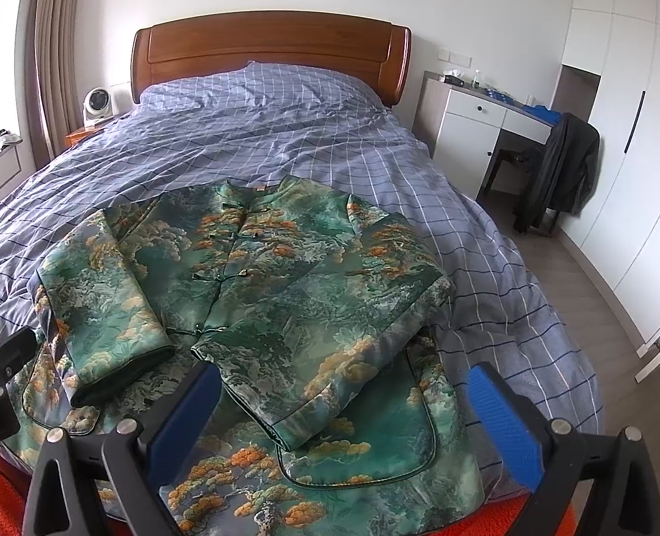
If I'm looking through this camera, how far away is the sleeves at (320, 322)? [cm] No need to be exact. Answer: 31
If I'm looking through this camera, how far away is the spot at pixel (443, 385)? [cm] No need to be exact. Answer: 26
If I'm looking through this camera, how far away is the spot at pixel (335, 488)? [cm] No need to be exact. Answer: 19
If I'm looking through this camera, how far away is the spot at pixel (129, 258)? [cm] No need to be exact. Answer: 38
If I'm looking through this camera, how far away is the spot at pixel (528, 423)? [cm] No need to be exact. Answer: 6
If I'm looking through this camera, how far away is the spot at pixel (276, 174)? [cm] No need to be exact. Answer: 68
